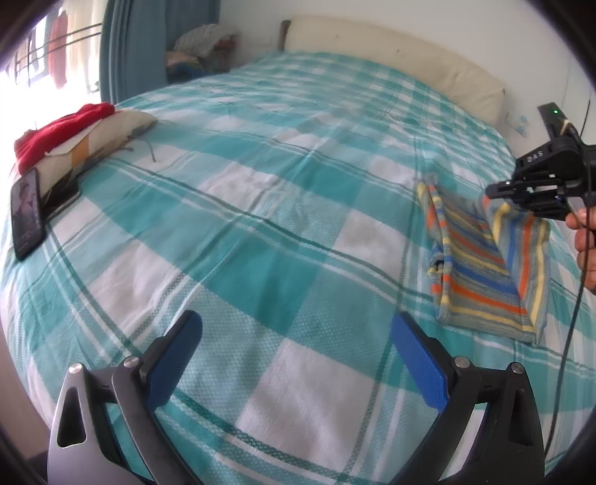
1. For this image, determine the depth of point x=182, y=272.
17.4 cm
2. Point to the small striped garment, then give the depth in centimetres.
x=473, y=261, 22.2 cm
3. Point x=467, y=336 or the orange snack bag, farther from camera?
No orange snack bag in this image
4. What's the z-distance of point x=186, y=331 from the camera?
9.1 cm
